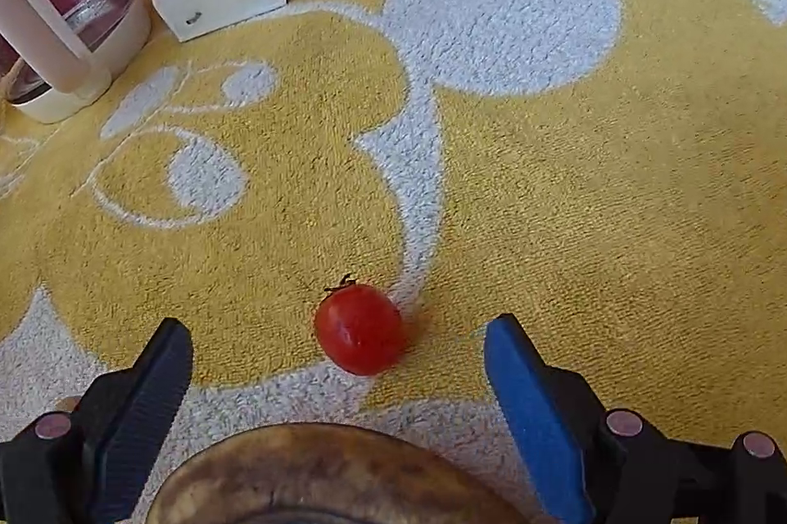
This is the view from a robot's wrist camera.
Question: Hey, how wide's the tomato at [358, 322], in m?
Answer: It measures about 0.029 m.

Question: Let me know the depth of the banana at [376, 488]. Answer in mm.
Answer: Roughly 110 mm from the viewpoint.

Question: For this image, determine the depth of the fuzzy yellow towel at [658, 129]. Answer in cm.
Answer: Maybe 17.1 cm.

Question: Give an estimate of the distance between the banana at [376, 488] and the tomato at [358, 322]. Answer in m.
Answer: They're about 0.050 m apart.

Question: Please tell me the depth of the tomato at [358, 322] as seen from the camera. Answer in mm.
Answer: 144 mm.

